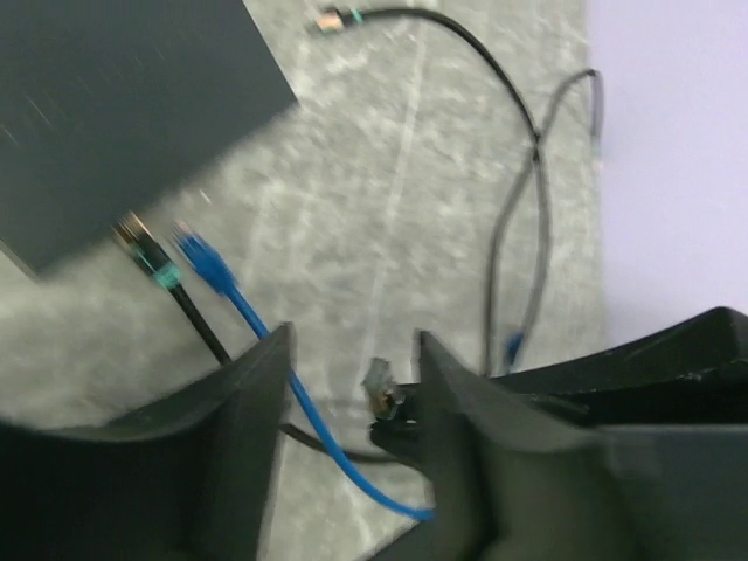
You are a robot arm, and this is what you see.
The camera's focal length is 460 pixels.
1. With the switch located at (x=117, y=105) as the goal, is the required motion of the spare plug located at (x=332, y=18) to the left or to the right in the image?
left
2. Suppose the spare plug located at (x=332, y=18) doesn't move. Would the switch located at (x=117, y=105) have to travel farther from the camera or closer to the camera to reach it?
farther
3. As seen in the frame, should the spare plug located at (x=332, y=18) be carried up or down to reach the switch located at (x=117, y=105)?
down
